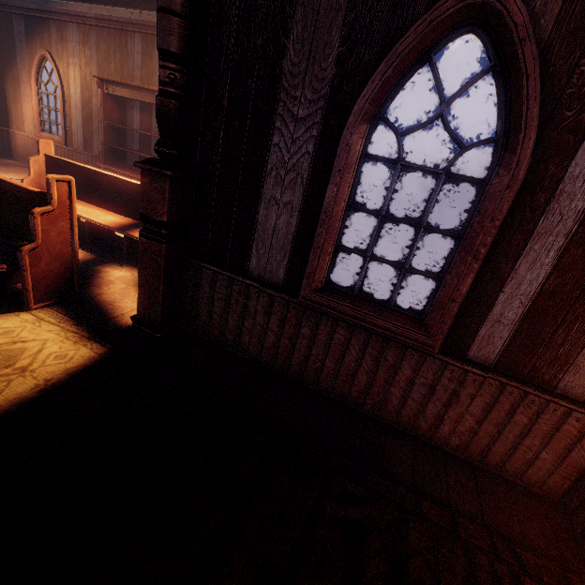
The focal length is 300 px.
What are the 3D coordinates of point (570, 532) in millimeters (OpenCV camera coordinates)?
(2015, 1734, 2163)

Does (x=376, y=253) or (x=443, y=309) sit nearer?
(x=443, y=309)

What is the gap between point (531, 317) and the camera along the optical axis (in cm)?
210

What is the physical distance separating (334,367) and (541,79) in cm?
244

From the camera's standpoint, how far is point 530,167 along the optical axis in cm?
186

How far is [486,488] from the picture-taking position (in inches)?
92.0

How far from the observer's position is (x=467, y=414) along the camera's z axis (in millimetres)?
2441

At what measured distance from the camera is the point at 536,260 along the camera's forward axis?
199 cm

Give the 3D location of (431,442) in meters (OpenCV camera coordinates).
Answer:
(1.23, 1.31, 2.63)

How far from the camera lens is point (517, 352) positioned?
2.21 metres

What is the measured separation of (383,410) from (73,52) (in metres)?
10.7

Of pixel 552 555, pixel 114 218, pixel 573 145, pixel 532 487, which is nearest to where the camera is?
pixel 573 145

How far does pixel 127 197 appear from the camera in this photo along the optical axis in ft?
15.6

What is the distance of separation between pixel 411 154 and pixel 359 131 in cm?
7903

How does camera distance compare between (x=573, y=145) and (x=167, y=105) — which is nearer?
(x=573, y=145)

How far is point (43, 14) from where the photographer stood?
7.48m

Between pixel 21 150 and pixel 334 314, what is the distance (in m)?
11.9

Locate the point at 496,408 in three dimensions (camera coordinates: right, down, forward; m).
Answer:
(1.60, 0.91, 2.34)

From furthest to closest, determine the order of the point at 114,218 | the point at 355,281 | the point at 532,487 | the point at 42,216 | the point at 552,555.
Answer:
the point at 355,281, the point at 114,218, the point at 42,216, the point at 532,487, the point at 552,555

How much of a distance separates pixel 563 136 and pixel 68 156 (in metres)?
11.0

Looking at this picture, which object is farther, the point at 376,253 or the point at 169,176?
the point at 376,253

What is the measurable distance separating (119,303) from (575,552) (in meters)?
4.53

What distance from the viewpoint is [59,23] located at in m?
7.49
